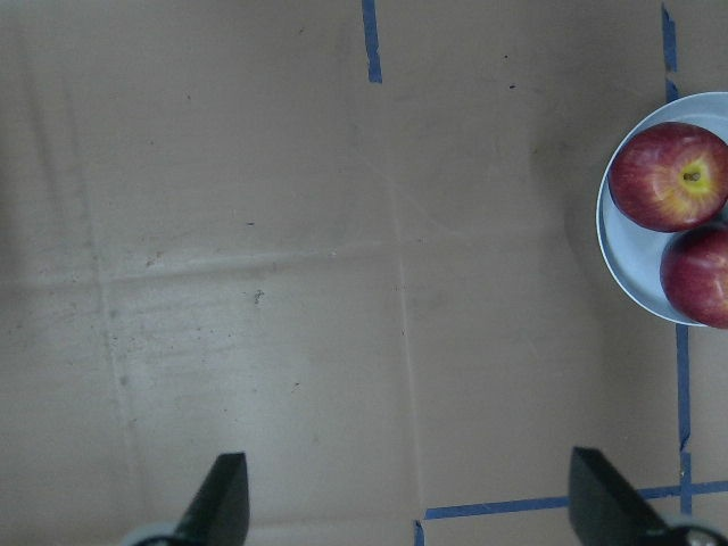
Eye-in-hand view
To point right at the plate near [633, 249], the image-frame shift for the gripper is up.
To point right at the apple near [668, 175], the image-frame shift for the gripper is up.
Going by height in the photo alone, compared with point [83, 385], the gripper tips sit lower.
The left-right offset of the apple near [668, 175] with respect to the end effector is 0.193 m right.
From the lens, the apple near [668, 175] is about 0.358 m away.
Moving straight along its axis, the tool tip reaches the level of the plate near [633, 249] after 0.269 m.
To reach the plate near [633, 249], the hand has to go right.
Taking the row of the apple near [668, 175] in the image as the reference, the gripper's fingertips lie below it.
